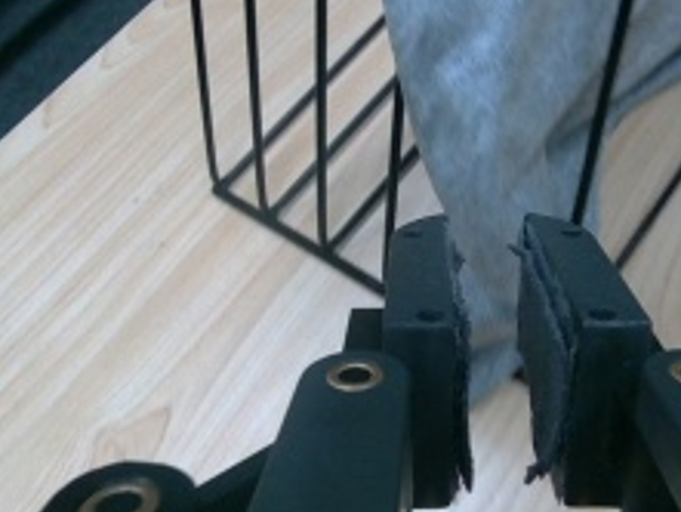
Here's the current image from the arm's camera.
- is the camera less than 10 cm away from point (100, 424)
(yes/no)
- No.
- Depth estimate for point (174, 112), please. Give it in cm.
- 32.7 cm.
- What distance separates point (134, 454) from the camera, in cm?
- 23.6 cm.
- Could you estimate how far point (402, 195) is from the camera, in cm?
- 26.1 cm.
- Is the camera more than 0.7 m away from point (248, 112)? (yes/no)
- No.
